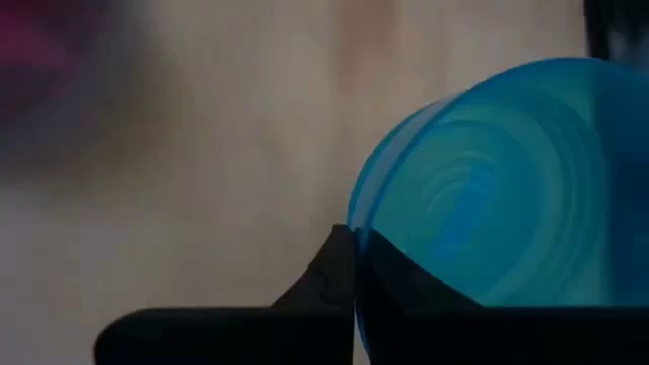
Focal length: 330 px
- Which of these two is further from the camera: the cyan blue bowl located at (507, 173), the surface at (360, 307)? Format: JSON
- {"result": "cyan blue bowl located at (507, 173)"}
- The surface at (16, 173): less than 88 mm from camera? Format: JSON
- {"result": false}
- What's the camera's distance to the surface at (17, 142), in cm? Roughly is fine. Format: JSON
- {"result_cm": 19}
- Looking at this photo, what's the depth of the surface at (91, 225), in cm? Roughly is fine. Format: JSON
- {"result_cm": 19}
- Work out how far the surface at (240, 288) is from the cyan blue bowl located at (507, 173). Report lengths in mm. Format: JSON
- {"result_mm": 154}
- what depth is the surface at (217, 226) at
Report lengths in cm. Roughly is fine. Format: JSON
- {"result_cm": 20}
